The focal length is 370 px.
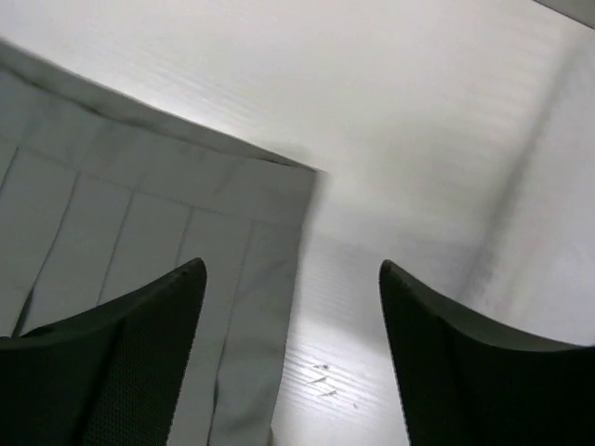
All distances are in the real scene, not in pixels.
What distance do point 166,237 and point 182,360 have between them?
147 millimetres

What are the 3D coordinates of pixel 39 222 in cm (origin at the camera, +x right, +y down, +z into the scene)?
(-18.4, 0.2, 25.0)

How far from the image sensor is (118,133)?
0.797 feet

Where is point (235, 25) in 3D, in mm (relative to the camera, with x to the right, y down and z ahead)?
(-46, -127, 236)

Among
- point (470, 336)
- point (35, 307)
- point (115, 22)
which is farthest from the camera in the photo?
point (35, 307)

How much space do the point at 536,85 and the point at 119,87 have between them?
0.925 ft

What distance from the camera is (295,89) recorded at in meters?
0.243

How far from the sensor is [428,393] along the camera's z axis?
0.295 feet

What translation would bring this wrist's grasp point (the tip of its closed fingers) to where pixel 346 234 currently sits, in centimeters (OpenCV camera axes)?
(3.4, -0.9, 10.8)

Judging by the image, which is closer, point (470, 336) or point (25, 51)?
point (470, 336)

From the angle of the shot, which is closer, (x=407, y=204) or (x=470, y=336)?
(x=470, y=336)

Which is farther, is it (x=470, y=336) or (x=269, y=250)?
(x=269, y=250)

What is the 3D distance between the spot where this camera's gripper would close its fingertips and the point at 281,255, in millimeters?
109

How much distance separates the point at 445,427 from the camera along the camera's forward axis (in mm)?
79

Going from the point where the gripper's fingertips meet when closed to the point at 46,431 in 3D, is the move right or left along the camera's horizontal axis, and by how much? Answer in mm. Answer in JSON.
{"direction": "left", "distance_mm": 39}

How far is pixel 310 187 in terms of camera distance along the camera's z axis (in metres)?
0.251

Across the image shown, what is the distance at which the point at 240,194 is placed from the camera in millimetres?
251

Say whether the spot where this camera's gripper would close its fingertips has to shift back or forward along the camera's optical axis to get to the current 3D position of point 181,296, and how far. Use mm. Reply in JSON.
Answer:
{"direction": "back", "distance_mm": 29}

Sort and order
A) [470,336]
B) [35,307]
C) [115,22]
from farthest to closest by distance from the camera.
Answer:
1. [35,307]
2. [115,22]
3. [470,336]

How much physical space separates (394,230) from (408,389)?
16.0 centimetres

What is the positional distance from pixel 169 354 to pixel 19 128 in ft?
0.734

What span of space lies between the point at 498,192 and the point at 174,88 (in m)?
0.234

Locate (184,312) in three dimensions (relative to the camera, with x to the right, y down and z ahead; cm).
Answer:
(-4.1, 3.1, 12.3)

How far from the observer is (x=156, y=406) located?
0.101 metres

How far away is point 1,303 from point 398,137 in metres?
0.303

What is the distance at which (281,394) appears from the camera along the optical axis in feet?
0.893

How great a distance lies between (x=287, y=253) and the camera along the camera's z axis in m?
0.257
